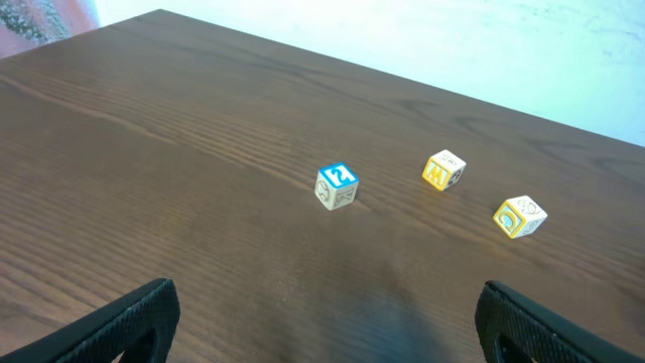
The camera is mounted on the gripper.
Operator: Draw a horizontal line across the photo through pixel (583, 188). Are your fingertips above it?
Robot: No.
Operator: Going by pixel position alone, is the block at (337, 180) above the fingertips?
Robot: Yes.
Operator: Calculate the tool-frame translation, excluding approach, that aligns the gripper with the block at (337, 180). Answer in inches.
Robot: It's 0.4 in right and 2.4 in down in the gripper's frame.
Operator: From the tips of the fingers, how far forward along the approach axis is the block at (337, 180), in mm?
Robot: 203 mm or so.
